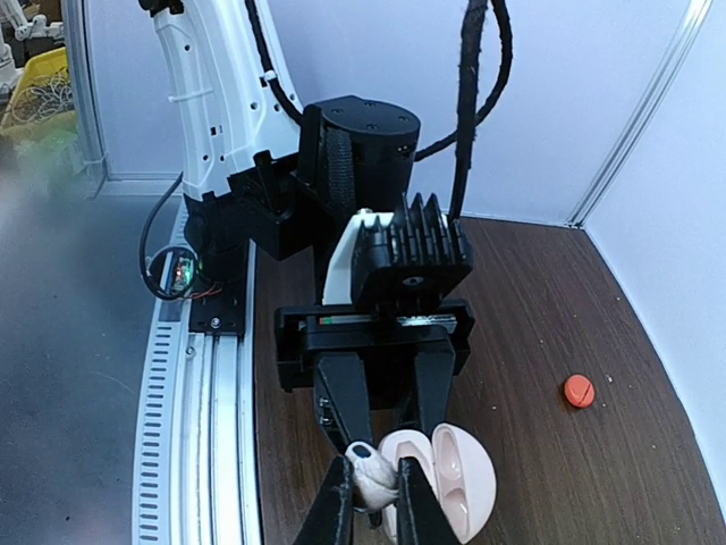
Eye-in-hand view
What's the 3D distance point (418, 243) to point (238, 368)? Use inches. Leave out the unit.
13.6

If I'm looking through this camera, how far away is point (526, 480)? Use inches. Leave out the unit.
15.2

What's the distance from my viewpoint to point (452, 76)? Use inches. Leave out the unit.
21.6

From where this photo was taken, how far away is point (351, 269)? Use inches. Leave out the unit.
6.4

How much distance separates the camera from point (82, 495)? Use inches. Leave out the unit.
10.3

